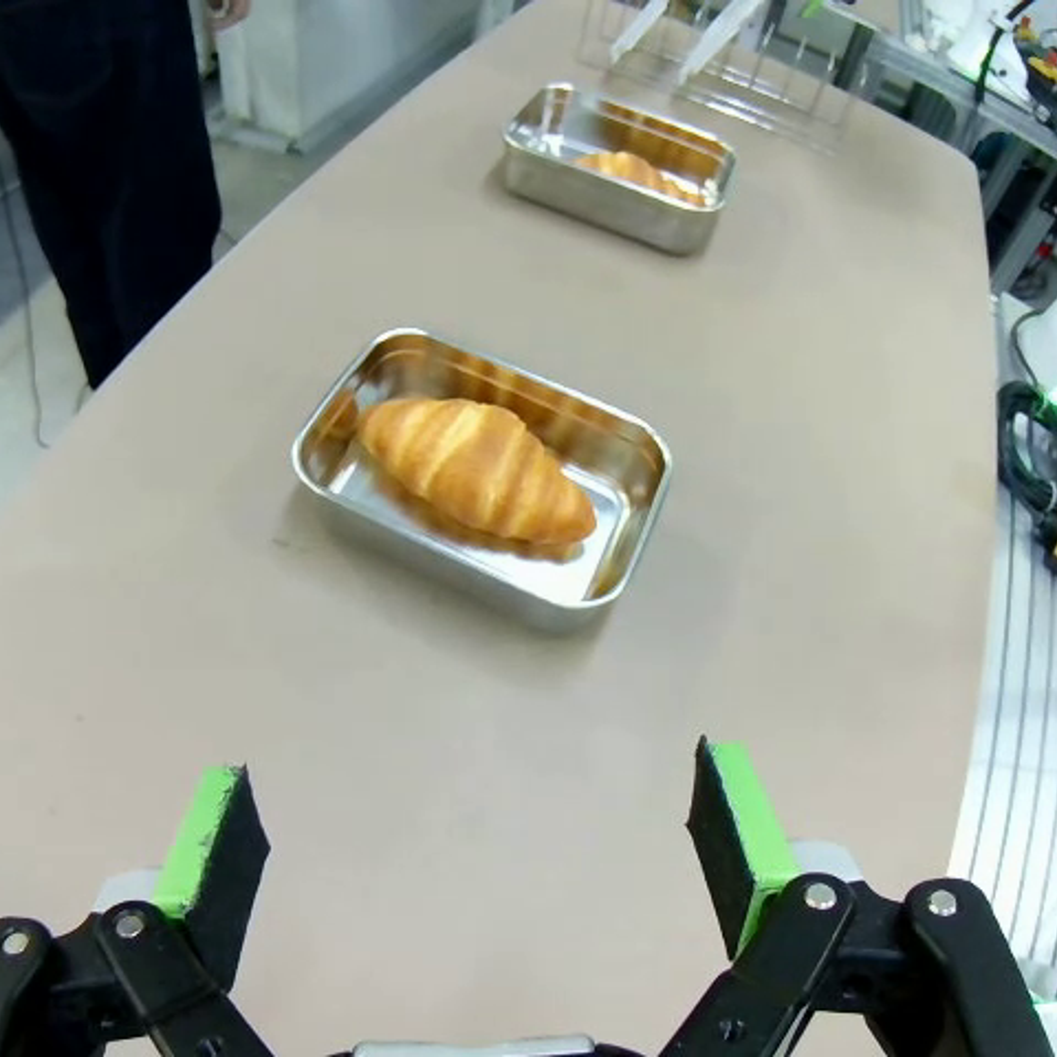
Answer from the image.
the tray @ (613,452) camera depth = 45.2 cm
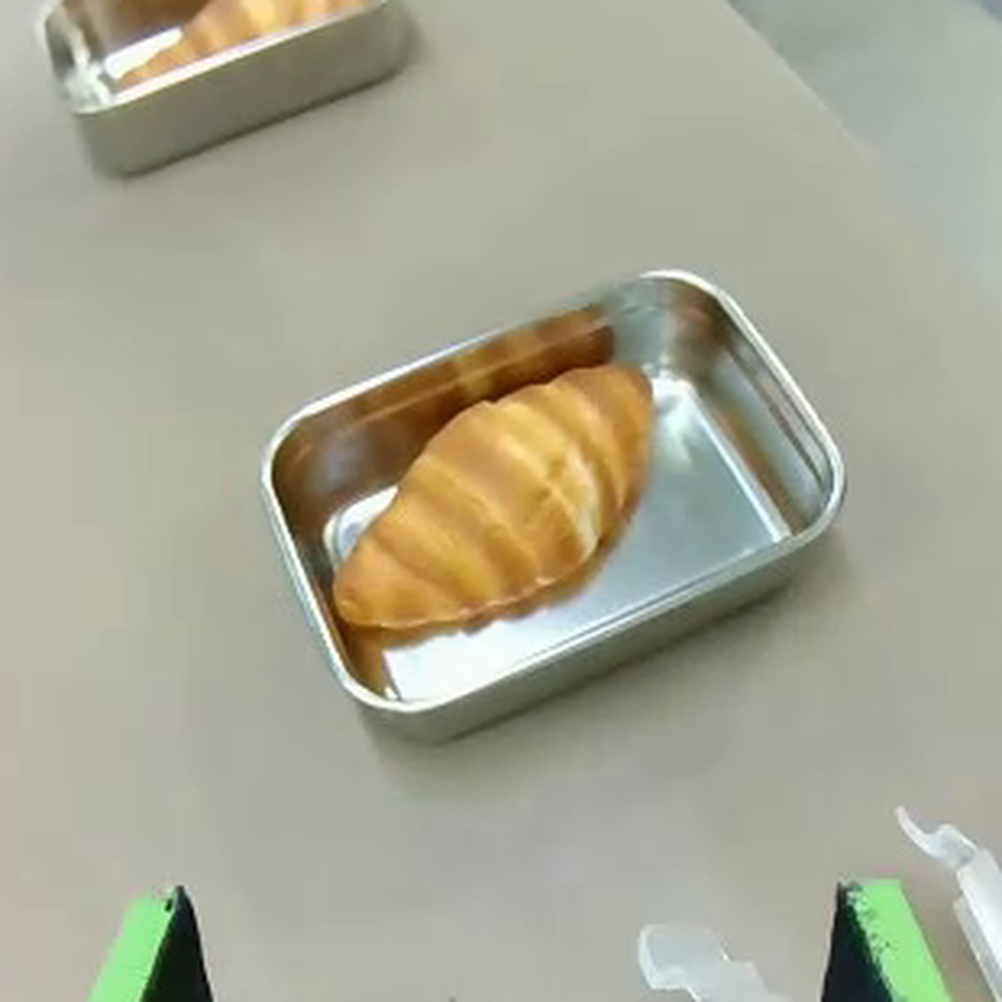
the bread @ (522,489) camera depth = 40.8 cm
